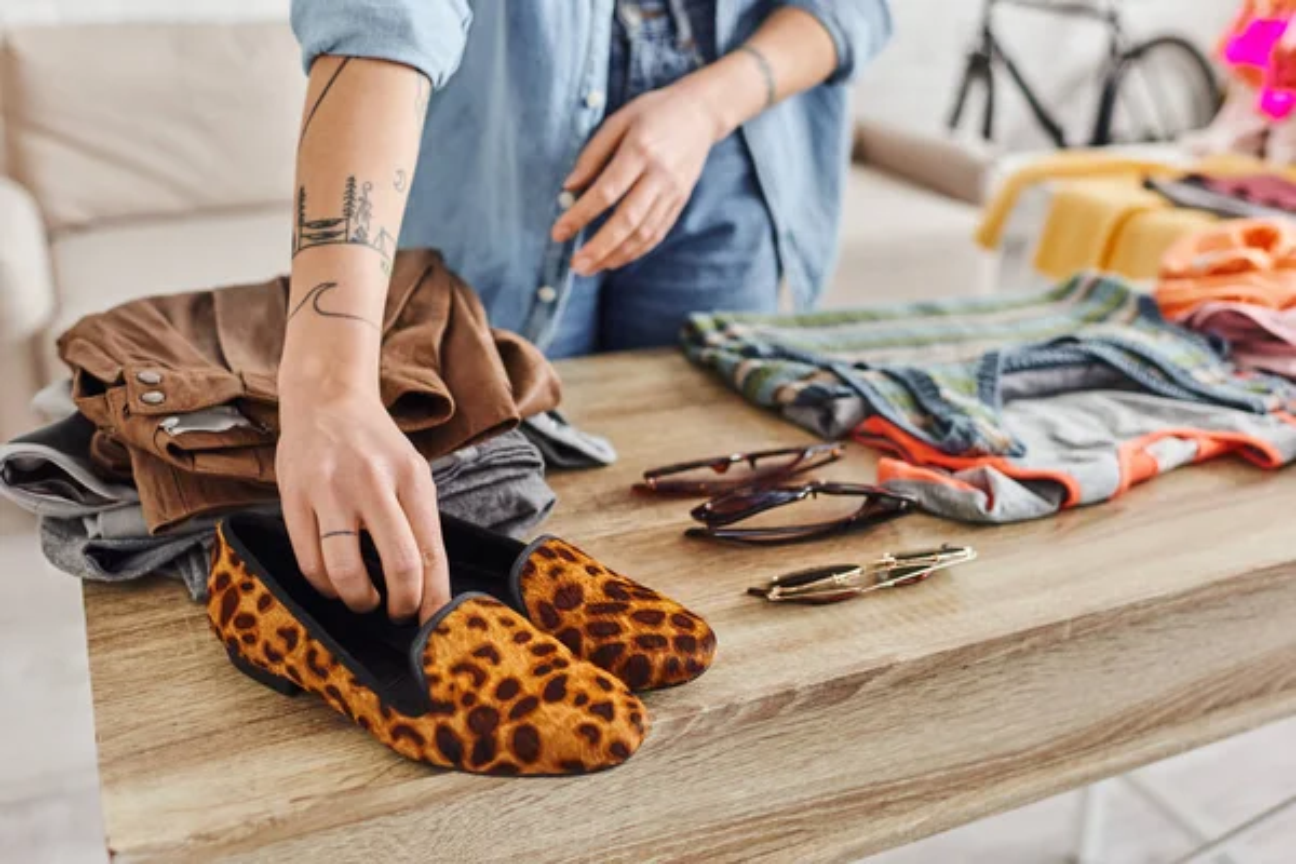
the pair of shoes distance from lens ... 35.4 in
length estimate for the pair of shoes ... 9.5 in
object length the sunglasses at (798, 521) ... 5.4 in
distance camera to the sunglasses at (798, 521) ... 44.1 in
